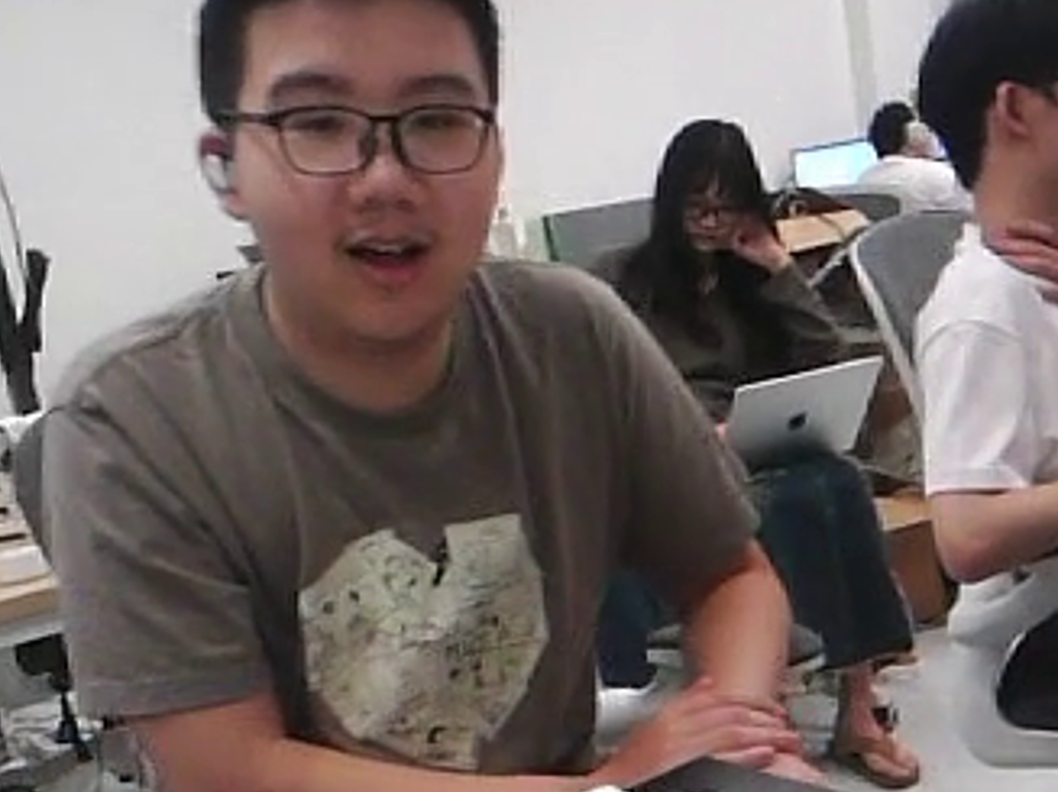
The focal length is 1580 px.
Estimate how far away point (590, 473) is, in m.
1.120
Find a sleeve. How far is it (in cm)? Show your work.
Position in the image: (156, 602)
Edge pixels: (111, 411), (180, 711)
Size in the image = sqrt((180 - 111)^2 + (711 - 411)^2) = 308 px
True size: about 19.4 cm
Depth = focal length * true size / size in the image = 1580 * 19.4 / 308 = 99.5 cm
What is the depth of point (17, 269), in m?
2.182
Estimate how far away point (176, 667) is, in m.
1.005
